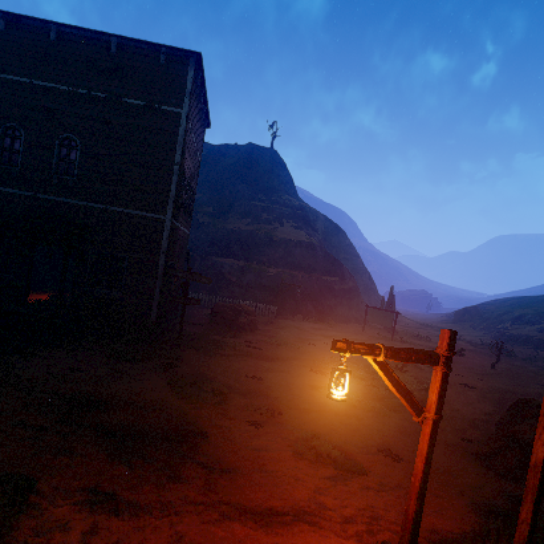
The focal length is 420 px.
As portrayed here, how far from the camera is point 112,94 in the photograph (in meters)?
15.9

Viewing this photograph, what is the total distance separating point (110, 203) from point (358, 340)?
61.5 feet

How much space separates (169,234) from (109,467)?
10642mm

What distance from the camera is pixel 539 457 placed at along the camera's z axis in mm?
4907

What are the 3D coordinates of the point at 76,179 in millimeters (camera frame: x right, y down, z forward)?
(-7220, -3372, 15686)

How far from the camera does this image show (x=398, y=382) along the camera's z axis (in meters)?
5.43

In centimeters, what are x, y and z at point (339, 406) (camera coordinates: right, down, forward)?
(205, 414, 1286)

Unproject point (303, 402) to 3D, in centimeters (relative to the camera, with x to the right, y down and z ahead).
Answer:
(94, 397, 1270)

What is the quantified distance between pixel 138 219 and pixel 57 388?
7.59 m

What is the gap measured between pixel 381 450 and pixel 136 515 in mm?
6050

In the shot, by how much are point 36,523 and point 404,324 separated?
48.9 metres

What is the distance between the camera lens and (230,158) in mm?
60278

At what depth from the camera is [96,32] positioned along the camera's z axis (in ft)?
51.0

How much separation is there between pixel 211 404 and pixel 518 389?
16.3 meters

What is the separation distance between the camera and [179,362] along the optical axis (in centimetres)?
1451

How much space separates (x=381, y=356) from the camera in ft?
17.0

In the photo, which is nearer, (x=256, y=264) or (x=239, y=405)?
(x=239, y=405)

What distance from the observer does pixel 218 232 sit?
40.8 metres

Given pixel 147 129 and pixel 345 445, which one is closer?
pixel 345 445

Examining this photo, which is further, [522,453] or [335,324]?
[335,324]

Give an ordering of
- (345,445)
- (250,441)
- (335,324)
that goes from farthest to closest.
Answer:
(335,324) > (345,445) > (250,441)

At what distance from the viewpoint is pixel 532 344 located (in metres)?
38.0

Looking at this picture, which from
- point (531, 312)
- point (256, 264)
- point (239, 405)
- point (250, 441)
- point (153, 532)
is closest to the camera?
point (153, 532)
